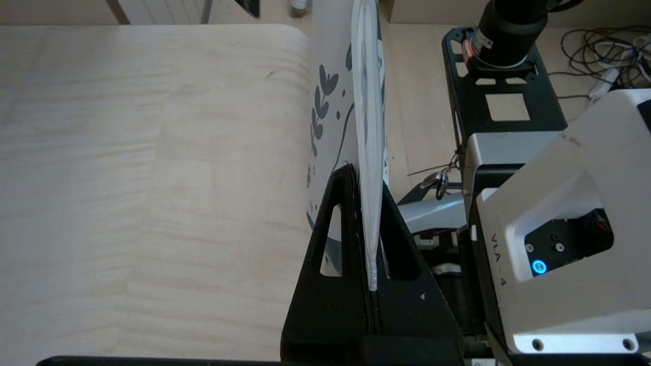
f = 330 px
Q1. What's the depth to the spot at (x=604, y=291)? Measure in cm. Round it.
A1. Approx. 23 centimeters

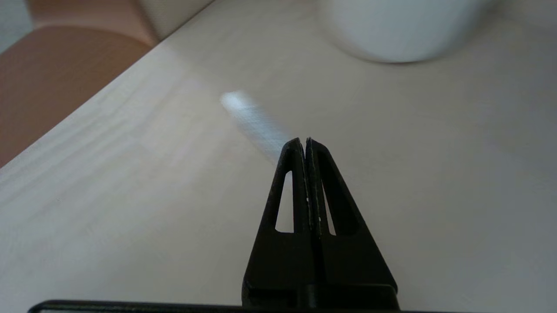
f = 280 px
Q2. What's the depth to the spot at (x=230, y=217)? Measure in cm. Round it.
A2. Approx. 17 centimeters

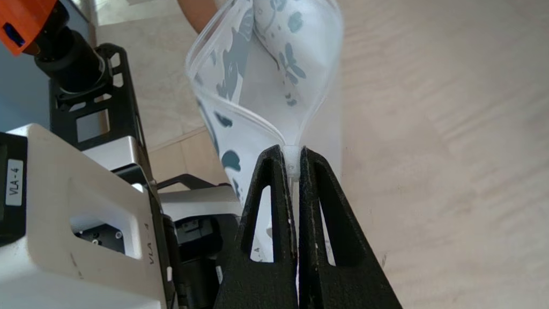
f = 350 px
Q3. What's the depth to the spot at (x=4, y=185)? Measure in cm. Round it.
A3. Approx. 26 centimeters

